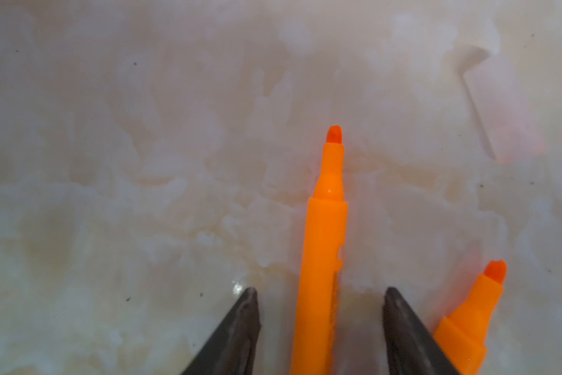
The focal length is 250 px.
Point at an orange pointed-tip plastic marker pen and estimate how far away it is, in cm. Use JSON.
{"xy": [310, 368], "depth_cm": 8.1}
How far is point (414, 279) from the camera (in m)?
0.097
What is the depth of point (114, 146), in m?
0.106
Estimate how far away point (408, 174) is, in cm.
10.0
